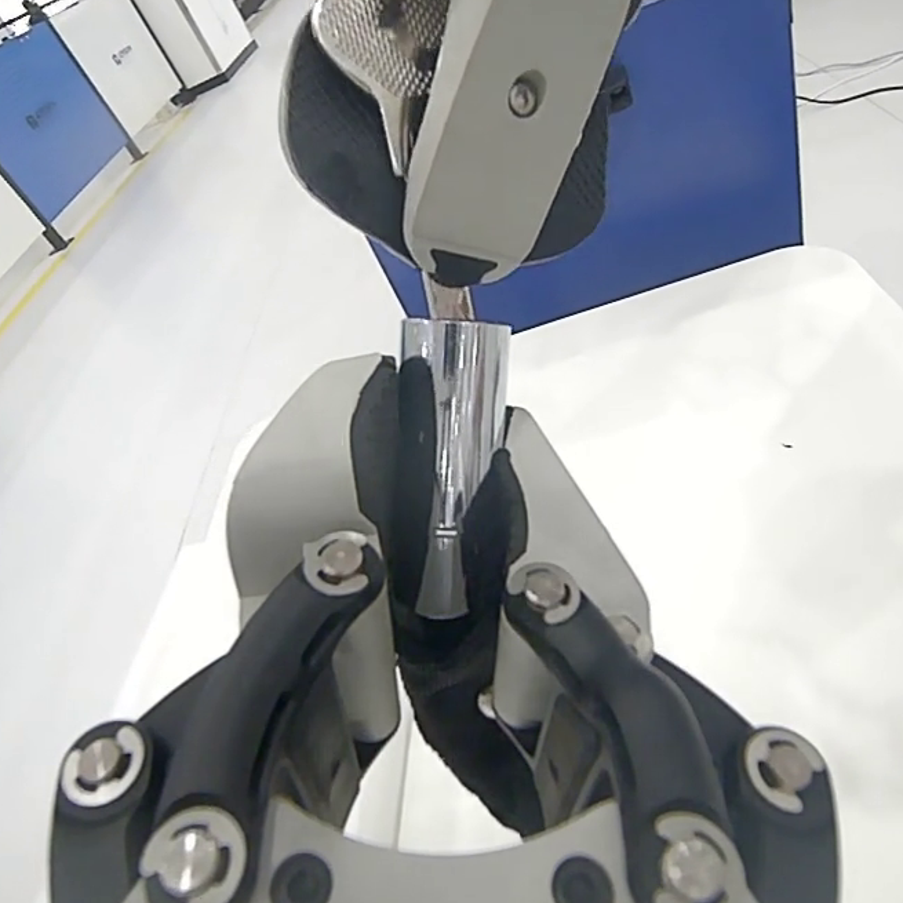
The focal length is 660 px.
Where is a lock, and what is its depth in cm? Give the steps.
Location: (454, 459)
Opposite edges: (457, 319), (457, 615)
Size in the image = 615 − 319 = 296 px
Real size ≈ 4.9 cm
Depth = focal length × real size ÷ size in the image = 660 × 4.9 ÷ 296 = 10.9 cm
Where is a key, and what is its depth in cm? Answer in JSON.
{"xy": [445, 299], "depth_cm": 11.7}
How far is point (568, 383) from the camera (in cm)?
55.8
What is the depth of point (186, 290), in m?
2.745
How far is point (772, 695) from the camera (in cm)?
33.0
